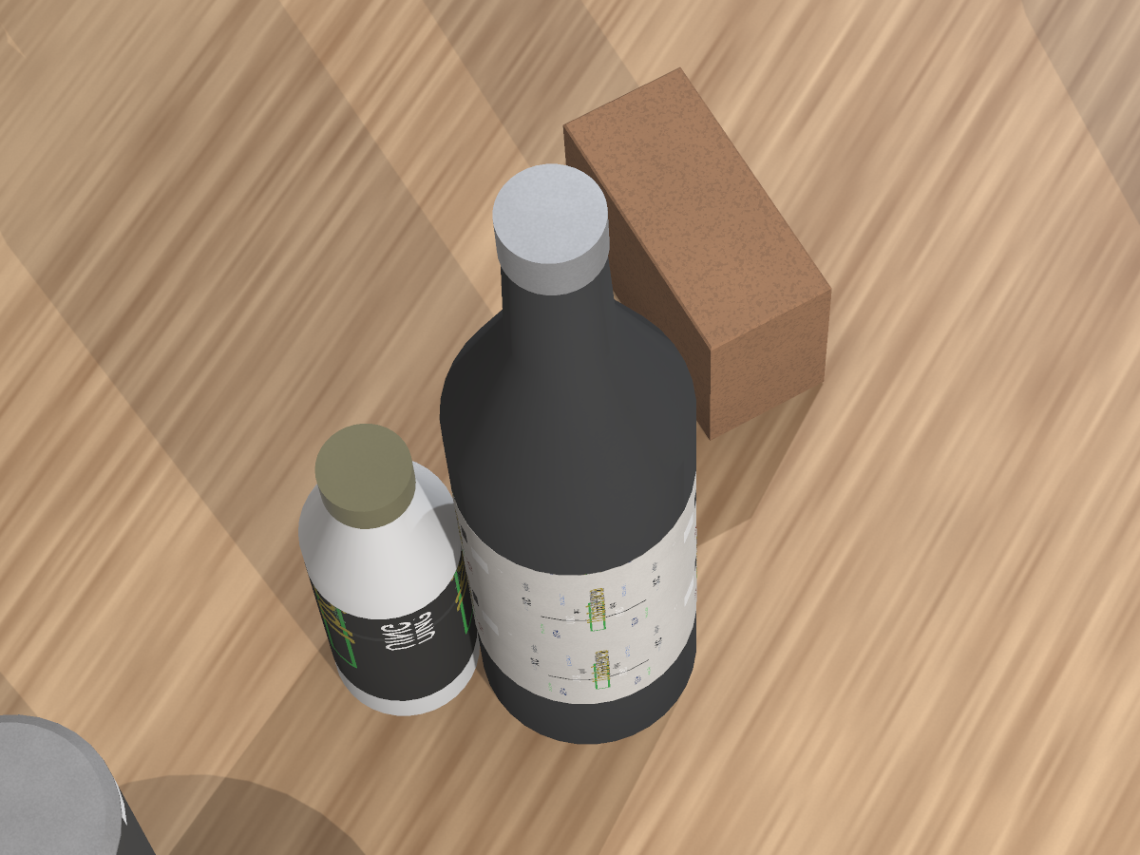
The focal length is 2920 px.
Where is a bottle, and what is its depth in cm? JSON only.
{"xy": [389, 573], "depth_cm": 91.9}
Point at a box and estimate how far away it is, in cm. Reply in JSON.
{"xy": [704, 251], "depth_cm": 101.3}
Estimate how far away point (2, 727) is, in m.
0.907
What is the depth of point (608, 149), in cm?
103.3
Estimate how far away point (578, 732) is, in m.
1.003
